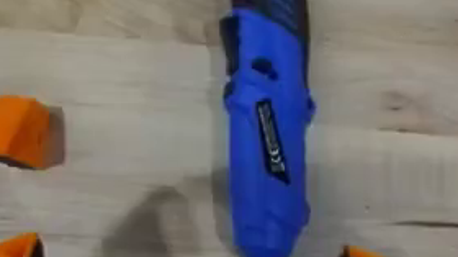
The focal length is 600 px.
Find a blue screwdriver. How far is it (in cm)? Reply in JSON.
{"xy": [270, 105], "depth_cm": 34.8}
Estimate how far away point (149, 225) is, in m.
0.389
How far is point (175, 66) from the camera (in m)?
0.390
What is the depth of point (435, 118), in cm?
39.0
